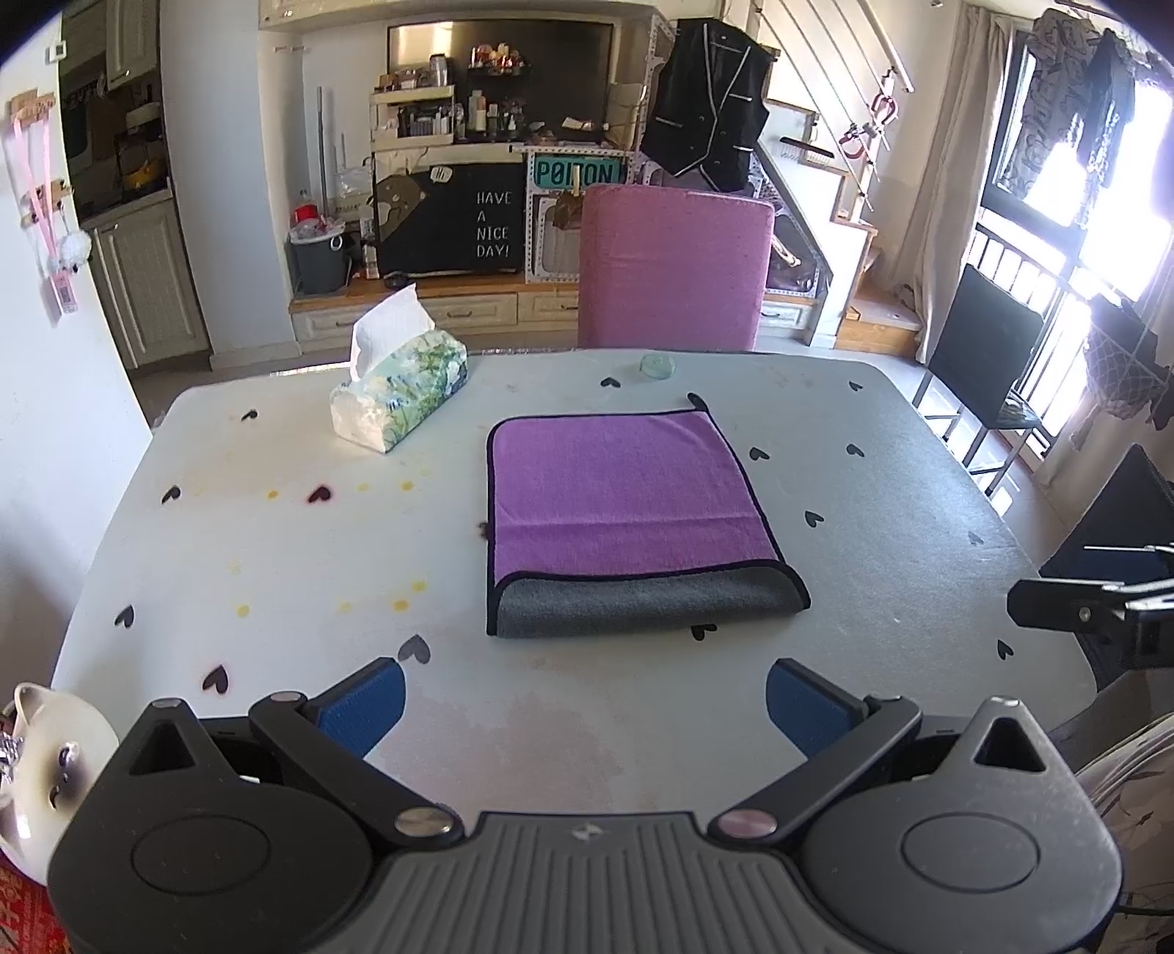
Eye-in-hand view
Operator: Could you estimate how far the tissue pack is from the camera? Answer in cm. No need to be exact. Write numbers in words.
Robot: Fifty-six centimetres.
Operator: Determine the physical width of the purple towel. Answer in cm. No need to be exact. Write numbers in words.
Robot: Twenty-nine centimetres.
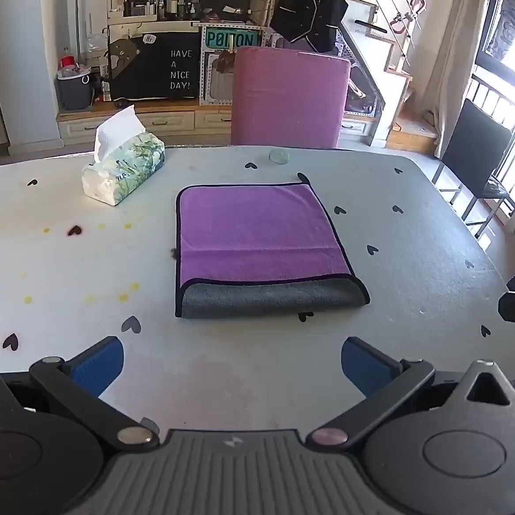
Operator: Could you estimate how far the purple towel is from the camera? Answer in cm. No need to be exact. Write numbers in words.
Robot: Fifty-five centimetres.
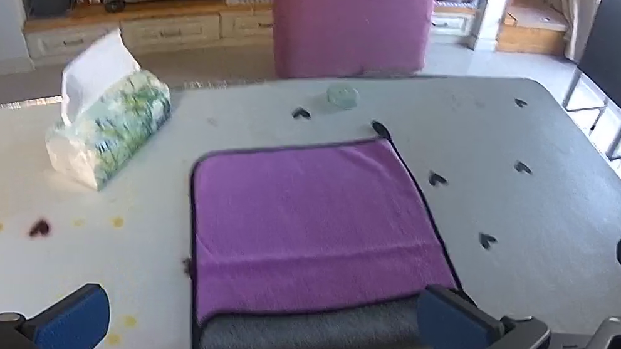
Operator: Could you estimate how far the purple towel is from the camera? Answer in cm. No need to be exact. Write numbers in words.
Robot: Fifty-four centimetres.
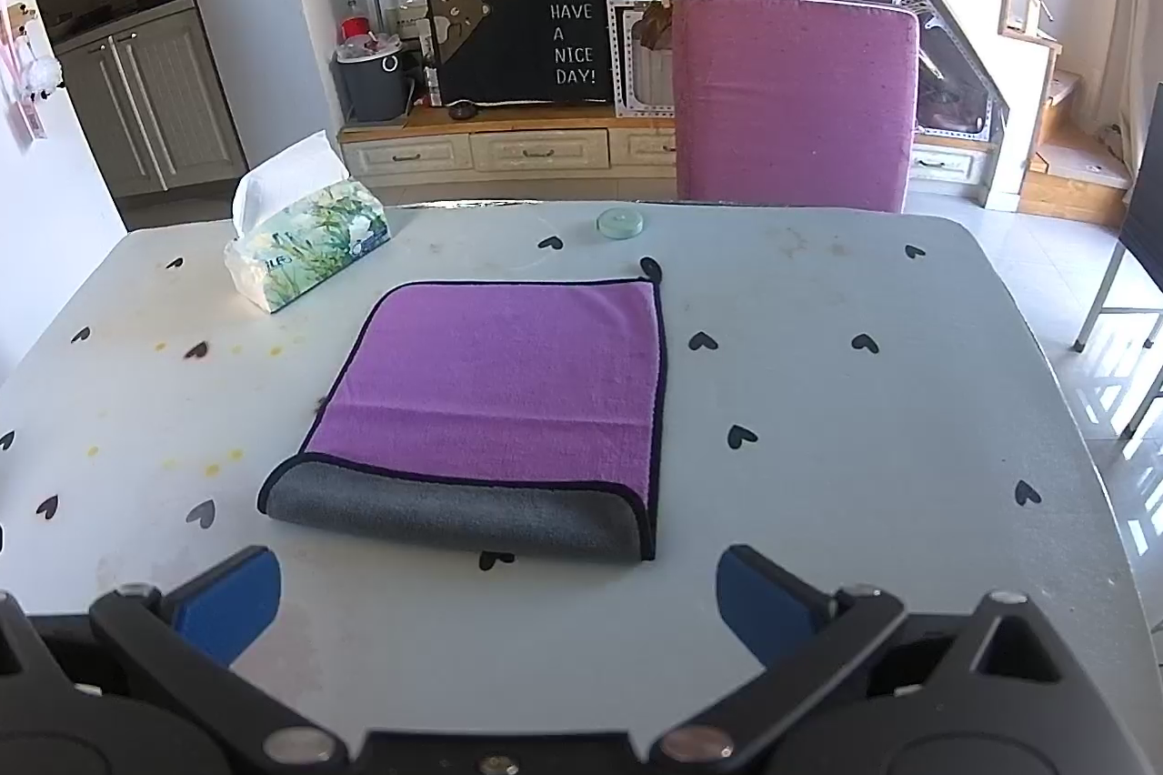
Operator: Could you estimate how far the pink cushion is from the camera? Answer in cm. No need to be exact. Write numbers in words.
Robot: One hundred seventy centimetres.
